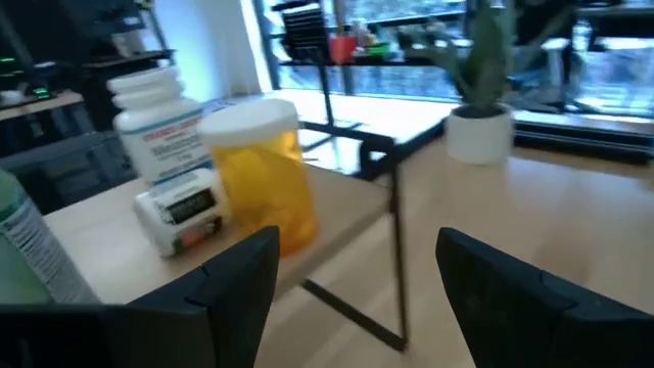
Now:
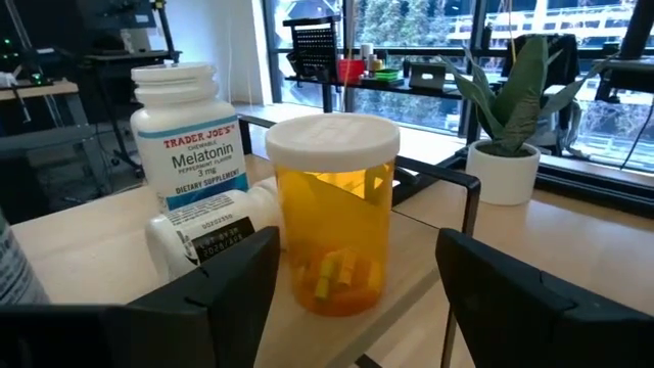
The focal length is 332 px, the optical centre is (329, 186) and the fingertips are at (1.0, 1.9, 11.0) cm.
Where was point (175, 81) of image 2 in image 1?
[145, 86]
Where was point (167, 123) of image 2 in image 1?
[143, 121]
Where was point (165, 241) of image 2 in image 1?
[146, 210]
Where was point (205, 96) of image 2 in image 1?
[171, 95]
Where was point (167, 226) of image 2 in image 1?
[147, 199]
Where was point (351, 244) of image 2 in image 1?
[283, 201]
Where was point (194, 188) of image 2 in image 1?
[175, 172]
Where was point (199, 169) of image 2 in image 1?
[177, 155]
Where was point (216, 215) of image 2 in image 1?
[184, 187]
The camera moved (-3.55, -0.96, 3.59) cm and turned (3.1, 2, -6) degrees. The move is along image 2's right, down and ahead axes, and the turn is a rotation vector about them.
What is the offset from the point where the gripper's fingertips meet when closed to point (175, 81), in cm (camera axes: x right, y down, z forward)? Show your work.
In image 1: (145, 86)
Lens distortion: small
Without the rotation = (145, 86) rotated by (-3.1, -2, 6) degrees = (143, 84)
Shift in x = 143 − 175 = -32 px
Pixels from centre = 143 − 329 = -186 px
Depth = (focal length × move right − pixels from centre × move ahead) ÷ shift = (332 × (-3.55) − (-186) × 3.59) ÷ (-32) = (-1178.6 − (-667.74)) ÷ (-32) = -510.86 ÷ (-32) = 16.0 cm
Right of the camera = (x − centre x) × depth ÷ focal length = (175 − 329) × 16.0 ÷ 332 = -7.4 cm
Down from the camera = (y − centre y) × depth ÷ focal length = (81 − 186) × 16.0 ÷ 332 = -5.1 cm
From the fingertips = (right, down, depth) − fingertips = (-7.4, -5.1, 16.0) − (1.0, 1.9, 11.0) = (-8.4, -7.0, 5.0) cm
Between the fingers? no
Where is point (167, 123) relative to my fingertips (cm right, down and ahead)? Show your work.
In image 1: (143, 121)
Lens distortion: small
Without the rotation = (143, 121) rotated by (-3.1, -2, 6) degrees = (137, 119)
Shift in x = 137 − 167 = -30 px
Pixels from centre = 137 − 329 = -192 px
Depth = (focal length × move right − pixels from centre × move ahead) ÷ shift = (332 × (-3.55) − (-192) × 3.59) ÷ (-30) = (-1178.6 − (-689.28)) ÷ (-30) = -489.32 ÷ (-30) = 16.3 cm
Right of the camera = (x − centre x) × depth ÷ focal length = (167 − 329) × 16.3 ÷ 332 = -8.0 cm
Down from the camera = (y − centre y) × depth ÷ focal length = (123 − 186) × 16.3 ÷ 332 = -3.1 cm
From the fingertips = (right, down, depth) − fingertips = (-8.0, -3.1, 16.3) − (1.0, 1.9, 11.0) = (-9.0, -5.0, 5.3) cm
Between the fingers? no
